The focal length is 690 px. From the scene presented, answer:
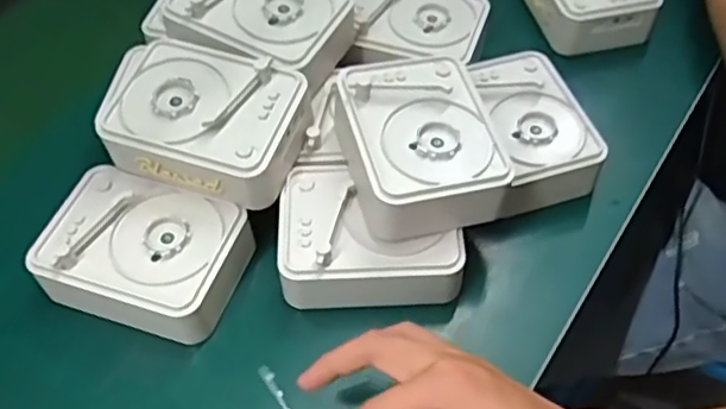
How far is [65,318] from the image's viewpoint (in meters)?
0.489

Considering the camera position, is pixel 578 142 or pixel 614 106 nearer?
pixel 578 142

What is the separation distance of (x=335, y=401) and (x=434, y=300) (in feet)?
0.319

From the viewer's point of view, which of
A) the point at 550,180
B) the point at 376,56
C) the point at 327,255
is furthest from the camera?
the point at 376,56

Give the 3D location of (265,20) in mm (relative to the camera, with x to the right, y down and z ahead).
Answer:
(-72, -137, 532)

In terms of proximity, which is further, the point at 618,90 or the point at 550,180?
the point at 618,90

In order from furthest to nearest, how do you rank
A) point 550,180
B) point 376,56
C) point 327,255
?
point 376,56, point 550,180, point 327,255

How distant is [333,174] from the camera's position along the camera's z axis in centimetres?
50.7

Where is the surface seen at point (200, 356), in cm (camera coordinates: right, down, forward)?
(-11.0, 10.3, 47.3)

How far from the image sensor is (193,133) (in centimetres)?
46.9

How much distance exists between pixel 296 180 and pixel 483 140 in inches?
5.35

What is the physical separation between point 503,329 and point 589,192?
12.8 centimetres

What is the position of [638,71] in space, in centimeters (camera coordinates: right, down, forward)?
(25.4, -12.2, 63.5)

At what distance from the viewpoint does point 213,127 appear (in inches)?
18.34

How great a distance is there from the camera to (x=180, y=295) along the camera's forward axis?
44.8 cm

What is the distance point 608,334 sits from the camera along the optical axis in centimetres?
69.5

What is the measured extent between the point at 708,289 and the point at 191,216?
0.504m

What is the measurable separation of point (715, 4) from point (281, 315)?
1.562ft

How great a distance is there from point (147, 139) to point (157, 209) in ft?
0.159

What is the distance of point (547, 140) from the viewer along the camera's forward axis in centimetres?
52.2

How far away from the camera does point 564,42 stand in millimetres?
629

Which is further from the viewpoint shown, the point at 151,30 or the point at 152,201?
the point at 151,30

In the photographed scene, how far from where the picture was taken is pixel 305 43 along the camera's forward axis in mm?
517
